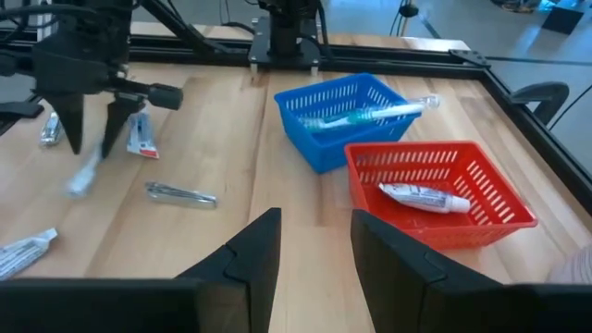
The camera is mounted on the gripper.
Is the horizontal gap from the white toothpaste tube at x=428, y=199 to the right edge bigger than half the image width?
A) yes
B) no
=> B
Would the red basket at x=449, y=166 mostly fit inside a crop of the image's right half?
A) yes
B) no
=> A
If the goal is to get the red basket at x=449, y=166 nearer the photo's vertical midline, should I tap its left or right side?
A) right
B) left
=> A
